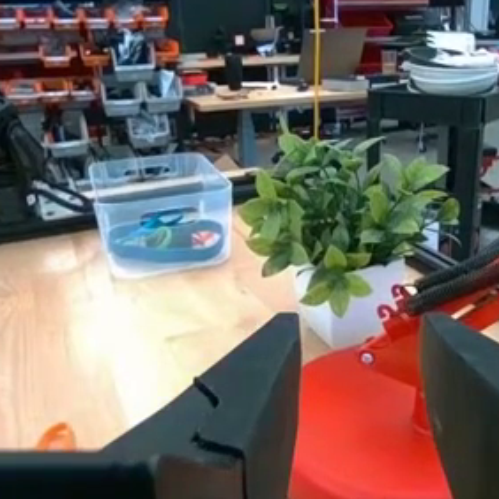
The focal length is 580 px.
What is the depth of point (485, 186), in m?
2.585
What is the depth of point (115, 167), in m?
0.689
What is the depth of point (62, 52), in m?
2.102
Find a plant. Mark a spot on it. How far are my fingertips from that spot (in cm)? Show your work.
Where the fingertips would meet: pixel (358, 334), depth ≈ 10.9 cm
Plant: pixel (340, 216), depth ≈ 38.8 cm
Ahead = object depth - fingertip depth = 38.8 - 10.9 = 27.9 cm
Right of the fingertips ≈ 1.5 cm
Down from the fingertips ≈ -3.2 cm
Distance = sqrt(ahead^2 + right^2 + down^2) = sqrt(27.9^2 + 1.5^2 + (-3.2)^2) = 28.1 cm
